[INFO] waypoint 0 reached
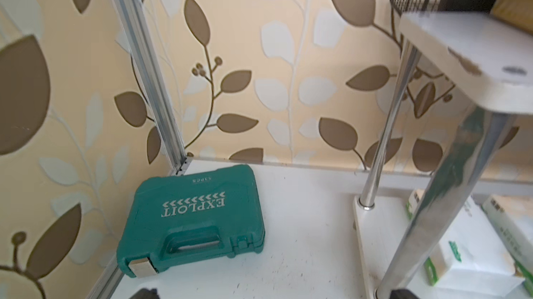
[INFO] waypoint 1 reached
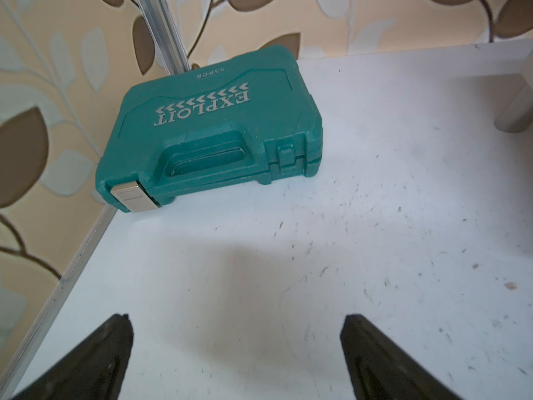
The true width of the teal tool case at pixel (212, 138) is twenty-three centimetres.
